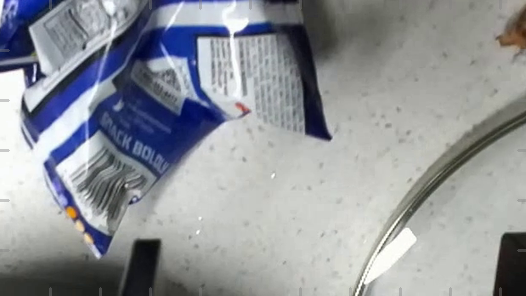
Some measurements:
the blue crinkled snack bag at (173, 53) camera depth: 24.2 centimetres
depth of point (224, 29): 23.5 centimetres
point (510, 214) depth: 31.4 centimetres
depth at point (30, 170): 29.3 centimetres
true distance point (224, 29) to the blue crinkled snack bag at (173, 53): 2.3 centimetres
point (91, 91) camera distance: 24.8 centimetres
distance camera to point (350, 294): 32.2 centimetres
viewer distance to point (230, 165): 29.8 centimetres
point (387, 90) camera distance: 29.3 centimetres
